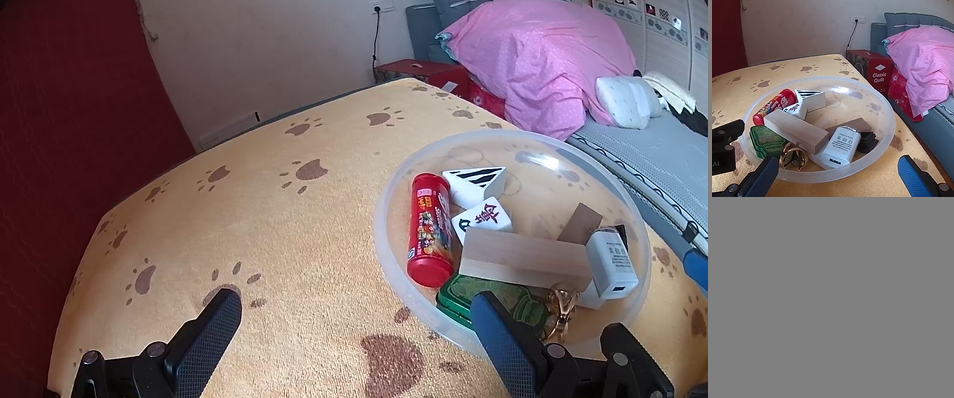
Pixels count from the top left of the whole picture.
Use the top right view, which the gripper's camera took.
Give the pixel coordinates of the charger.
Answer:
[841, 146]

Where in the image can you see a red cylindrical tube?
(772, 105)

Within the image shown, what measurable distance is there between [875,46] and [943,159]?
144.8 centimetres

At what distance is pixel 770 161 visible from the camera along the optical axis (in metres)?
0.089

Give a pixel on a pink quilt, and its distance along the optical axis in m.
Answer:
[933, 60], 0.865 m

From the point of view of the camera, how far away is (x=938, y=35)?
1.074 meters

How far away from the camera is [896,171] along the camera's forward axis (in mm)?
145

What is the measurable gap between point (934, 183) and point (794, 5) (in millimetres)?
1789

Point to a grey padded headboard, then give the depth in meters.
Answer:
(916,21), 1.456 meters

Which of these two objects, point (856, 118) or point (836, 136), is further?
point (856, 118)

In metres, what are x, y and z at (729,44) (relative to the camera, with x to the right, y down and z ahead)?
(-0.944, -0.517, 1.025)

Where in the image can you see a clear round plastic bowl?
(883,136)

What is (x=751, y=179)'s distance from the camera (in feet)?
0.221

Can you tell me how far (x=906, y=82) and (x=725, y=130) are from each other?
4.408 feet

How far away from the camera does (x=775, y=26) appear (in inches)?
56.56

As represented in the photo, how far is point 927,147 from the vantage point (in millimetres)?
938

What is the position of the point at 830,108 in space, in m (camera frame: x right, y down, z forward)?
(-0.005, 0.018, 0.259)

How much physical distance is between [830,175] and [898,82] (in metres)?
1.365

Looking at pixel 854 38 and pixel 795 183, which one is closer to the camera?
pixel 795 183

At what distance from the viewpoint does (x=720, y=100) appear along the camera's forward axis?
0.313 meters

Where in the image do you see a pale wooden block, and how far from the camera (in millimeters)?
[796,130], 167 millimeters

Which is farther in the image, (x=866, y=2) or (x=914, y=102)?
(x=866, y=2)

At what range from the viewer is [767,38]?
1.473 meters
